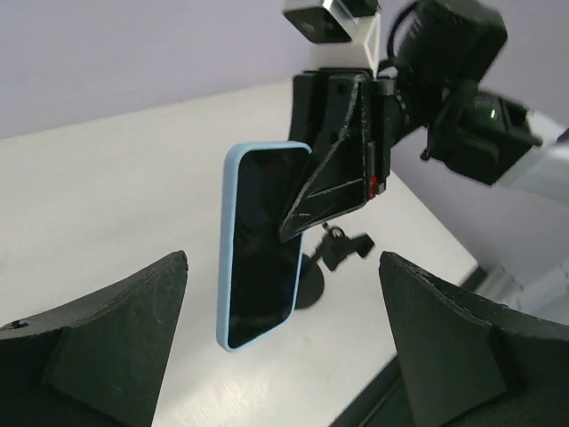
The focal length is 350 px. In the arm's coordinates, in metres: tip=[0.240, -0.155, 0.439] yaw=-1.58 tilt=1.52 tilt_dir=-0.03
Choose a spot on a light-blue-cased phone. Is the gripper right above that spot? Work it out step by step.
Light-blue-cased phone: pixel (263, 157)
Going straight down, the gripper lands at: (221, 343)
Offset right in the picture ≈ -0.004 m
Offset up in the picture ≈ 0.087 m
Picture right, in the arm's axes = (cos(yaw), sin(yaw)) = (cos(-1.58), sin(-1.58)) = (-0.009, -1.000)
Picture up, in the arm's axes = (-sin(yaw), cos(yaw)) = (1.000, -0.009)
Move = offset right * picture right + offset up * picture up = -0.004 * (-0.009, -1.000) + 0.087 * (1.000, -0.009) = (0.087, 0.003) m
Goal = tip + move = (0.240, -0.155) + (0.087, 0.003) = (0.327, -0.152) m
Length of the move = sqrt(0.087^2 + 0.003^2) = 0.087 m
Lined up (within 0.02 m)? 0.087 >= 0.02, so no
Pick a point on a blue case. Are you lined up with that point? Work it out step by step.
Blue case: pixel (234, 156)
Going straight down, the gripper lands at: (221, 343)
Offset right in the picture ≈ -0.023 m, ignoring height (the point only appears right of the landing spot because of the viewpoint)
Offset up in the picture ≈ 0.077 m
Picture right, in the arm's axes = (cos(yaw), sin(yaw)) = (cos(-1.58), sin(-1.58)) = (-0.009, -1.000)
Picture up, in the arm's axes = (-sin(yaw), cos(yaw)) = (1.000, -0.009)
Move = offset right * picture right + offset up * picture up = -0.023 * (-0.009, -1.000) + 0.077 * (1.000, -0.009) = (0.077, 0.022) m
Goal = tip + move = (0.240, -0.155) + (0.077, 0.022) = (0.317, -0.133) m
Length of the move = sqrt(0.077^2 + 0.022^2) = 0.080 m
Lined up (within 0.02 m)? 0.080 >= 0.02, so no
